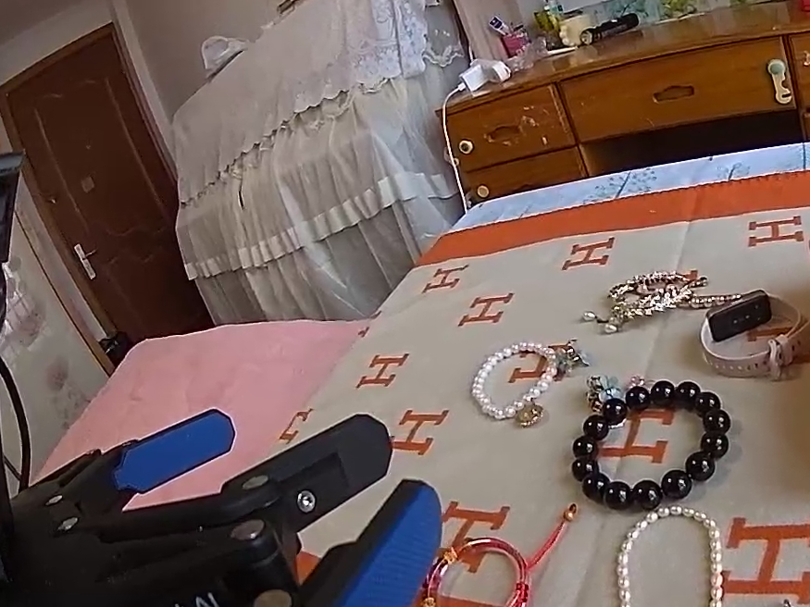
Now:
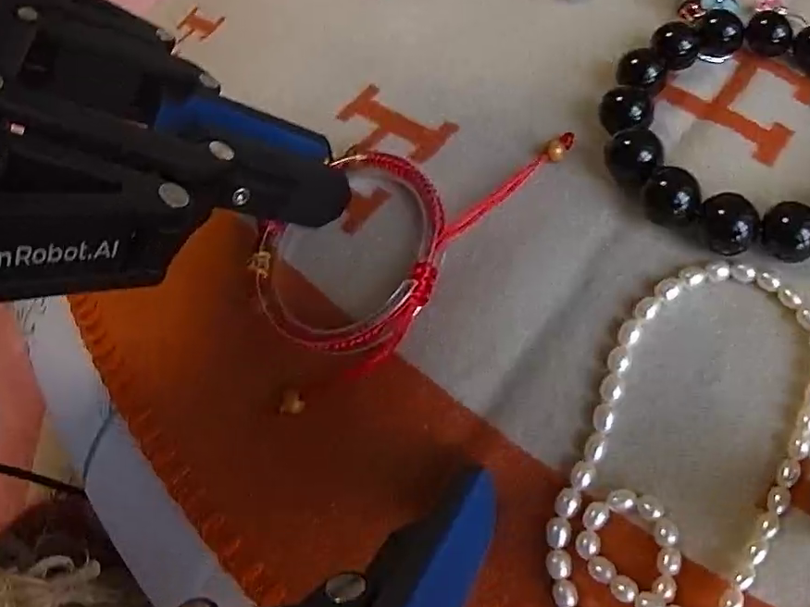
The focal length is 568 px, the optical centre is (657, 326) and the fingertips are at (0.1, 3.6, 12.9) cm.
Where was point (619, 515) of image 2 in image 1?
out of view
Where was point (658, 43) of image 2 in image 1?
[587, 430]
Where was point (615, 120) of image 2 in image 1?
[580, 473]
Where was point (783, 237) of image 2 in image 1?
[674, 488]
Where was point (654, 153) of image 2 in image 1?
[603, 481]
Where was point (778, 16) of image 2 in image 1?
[639, 387]
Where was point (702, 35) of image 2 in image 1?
[606, 417]
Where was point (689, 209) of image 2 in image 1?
[627, 496]
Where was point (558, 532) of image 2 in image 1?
out of view
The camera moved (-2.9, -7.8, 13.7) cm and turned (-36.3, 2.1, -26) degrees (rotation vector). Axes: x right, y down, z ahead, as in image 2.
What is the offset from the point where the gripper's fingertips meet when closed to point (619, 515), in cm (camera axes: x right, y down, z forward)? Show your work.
Same point in image 1: out of view, so can't triangulate
Depth ≈ 12.0 cm
Right of the camera ≈ -0.8 cm
Down from the camera ≈ 4.2 cm
From the fingertips = (right, down, depth) − fingertips = (-0.8, 4.2, 12.0) − (0.1, 3.6, 12.9) = (-0.9, 0.6, -0.9) cm
Between the fingers? yes
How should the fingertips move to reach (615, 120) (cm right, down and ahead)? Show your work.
Same point in image 1: (580, 473)
Lens distortion: too large to triangulate
Depth ≈ 14.4 cm
Right of the camera ≈ -1.1 cm
Down from the camera ≈ -5.5 cm
From the fingertips = (right, down, depth) − fingertips = (-1.1, -5.5, 14.4) − (0.1, 3.6, 12.9) = (-1.2, -9.1, 1.5) cm
Between the fingers? no
